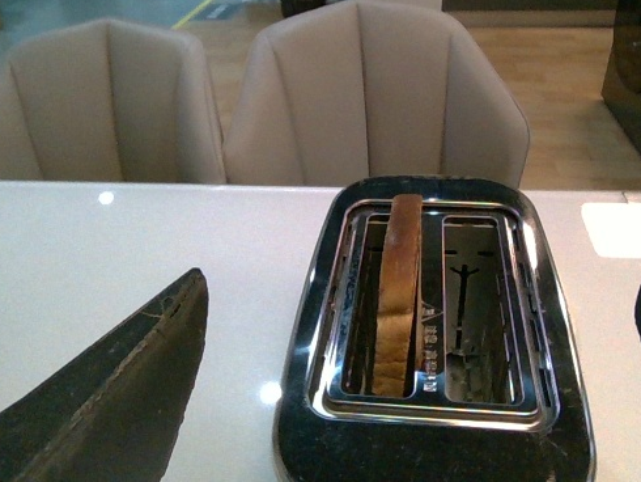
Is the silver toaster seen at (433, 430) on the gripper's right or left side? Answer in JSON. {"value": "right"}
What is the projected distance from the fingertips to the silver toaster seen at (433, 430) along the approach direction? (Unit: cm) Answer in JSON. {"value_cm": 7.1}
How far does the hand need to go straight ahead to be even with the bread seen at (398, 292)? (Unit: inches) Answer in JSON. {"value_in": 5.1}
